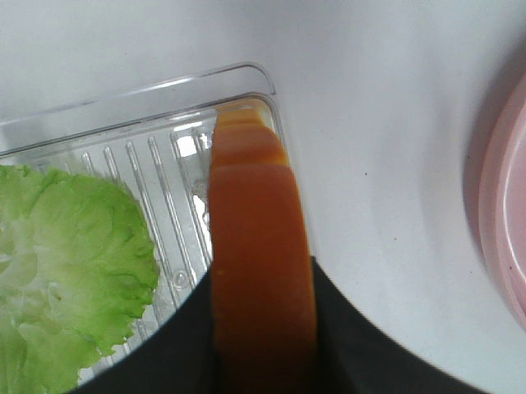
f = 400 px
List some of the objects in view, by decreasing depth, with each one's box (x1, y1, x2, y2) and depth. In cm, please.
- clear plastic container: [0, 63, 281, 383]; 20.3 cm
- green lettuce leaf: [0, 166, 159, 394]; 19.6 cm
- pink bowl: [478, 76, 526, 329]; 19.1 cm

